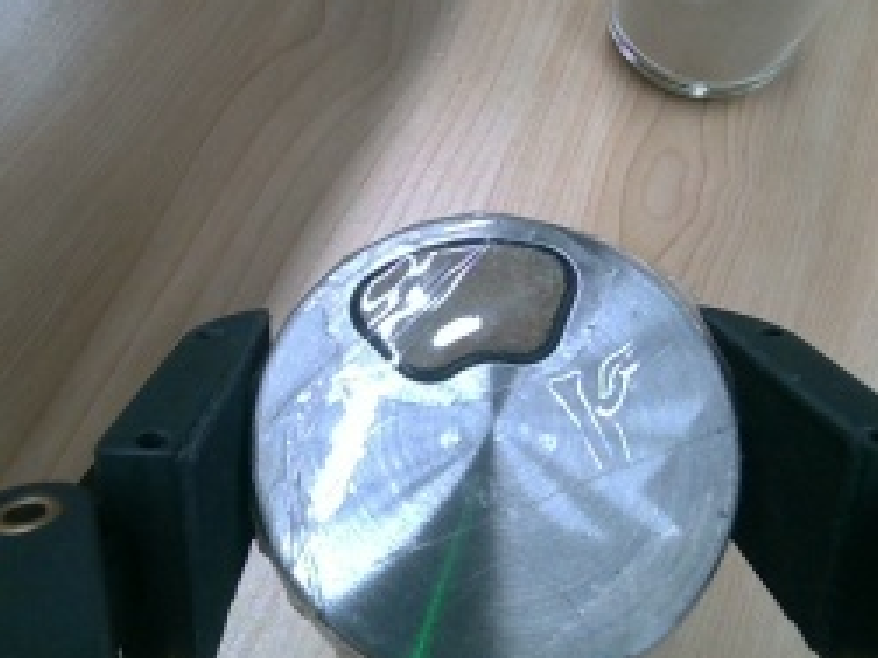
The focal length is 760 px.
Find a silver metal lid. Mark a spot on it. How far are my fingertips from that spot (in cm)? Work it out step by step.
Where the fingertips would meet: at (467, 369), depth ~ 11.4 cm
Silver metal lid: at (498, 463), depth ~ 8.1 cm
Ahead = object depth - fingertip depth = 8.1 - 11.4 = -3.3 cm
Right of the fingertips ~ 0.1 cm
Down from the fingertips ~ 0.8 cm
Distance = sqrt(ahead**2 + right**2 + down**2) = sqrt((-3.3)**2 + 0.1**2 + 0.8**2) = 3.4 cm
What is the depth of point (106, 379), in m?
0.273
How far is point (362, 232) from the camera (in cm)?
29.6
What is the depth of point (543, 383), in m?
0.084
